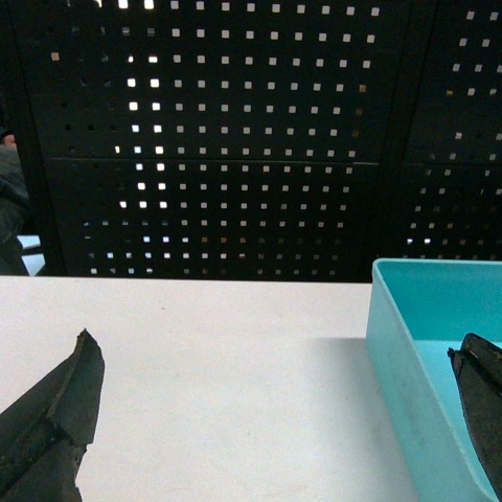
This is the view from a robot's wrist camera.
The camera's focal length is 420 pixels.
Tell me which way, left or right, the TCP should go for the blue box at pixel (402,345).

Should be right.

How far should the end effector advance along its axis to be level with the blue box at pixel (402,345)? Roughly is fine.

Approx. 19 cm.

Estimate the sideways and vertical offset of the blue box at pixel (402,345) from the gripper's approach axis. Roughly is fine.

Shift 12 cm right and 16 cm down.

